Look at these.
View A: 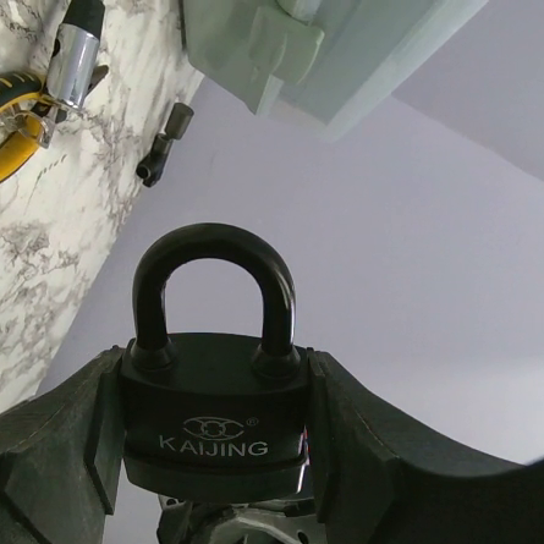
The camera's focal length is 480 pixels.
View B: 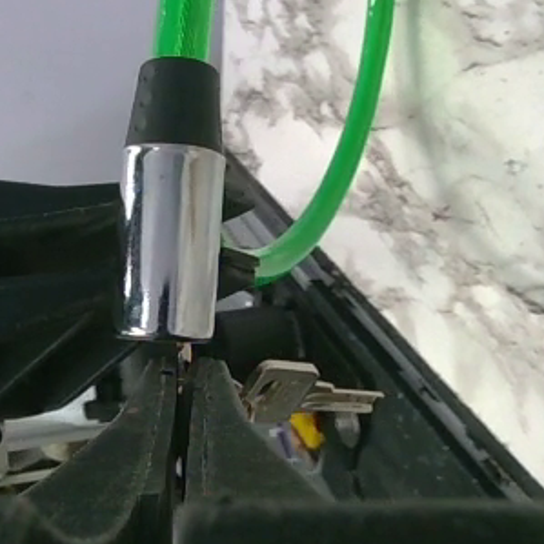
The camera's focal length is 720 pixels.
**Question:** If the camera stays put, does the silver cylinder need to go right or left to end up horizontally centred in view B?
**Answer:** Right

